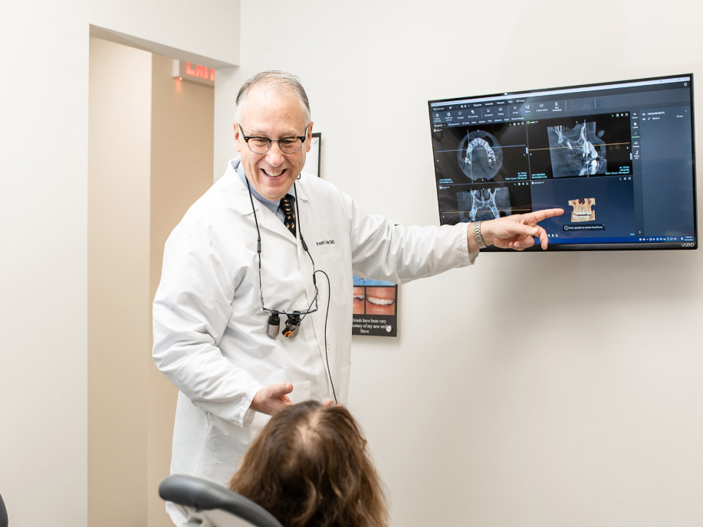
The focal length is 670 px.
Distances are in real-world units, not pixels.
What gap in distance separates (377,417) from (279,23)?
182 cm

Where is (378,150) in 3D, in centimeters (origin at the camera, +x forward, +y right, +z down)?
(278, 11, -47)

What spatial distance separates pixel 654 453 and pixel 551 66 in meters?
1.36

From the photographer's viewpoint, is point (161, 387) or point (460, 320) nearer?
point (460, 320)

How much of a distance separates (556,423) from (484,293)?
1.76 ft

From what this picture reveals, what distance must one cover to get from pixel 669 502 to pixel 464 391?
2.55ft

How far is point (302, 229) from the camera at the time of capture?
6.74 feet

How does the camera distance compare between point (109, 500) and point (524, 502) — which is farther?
point (109, 500)

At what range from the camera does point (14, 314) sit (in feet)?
7.68

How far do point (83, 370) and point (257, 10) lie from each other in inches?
70.6

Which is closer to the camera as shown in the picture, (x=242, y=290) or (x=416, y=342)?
(x=242, y=290)

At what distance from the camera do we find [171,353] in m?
1.77

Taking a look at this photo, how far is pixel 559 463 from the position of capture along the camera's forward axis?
237cm

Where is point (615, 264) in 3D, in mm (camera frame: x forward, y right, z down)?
(2259, 897, 4)

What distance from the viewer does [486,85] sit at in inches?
98.6

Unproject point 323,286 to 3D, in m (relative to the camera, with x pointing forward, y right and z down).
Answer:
(2.04, -0.09, 0.07)

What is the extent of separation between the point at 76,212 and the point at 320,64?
1203 mm

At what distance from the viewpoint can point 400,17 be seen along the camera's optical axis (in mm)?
2700

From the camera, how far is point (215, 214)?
1.95m

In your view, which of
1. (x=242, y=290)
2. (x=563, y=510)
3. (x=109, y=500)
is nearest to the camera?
(x=242, y=290)

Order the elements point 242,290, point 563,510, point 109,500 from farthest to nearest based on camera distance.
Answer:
point 109,500
point 563,510
point 242,290

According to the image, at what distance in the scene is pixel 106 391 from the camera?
3894 mm

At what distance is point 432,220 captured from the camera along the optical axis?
266cm
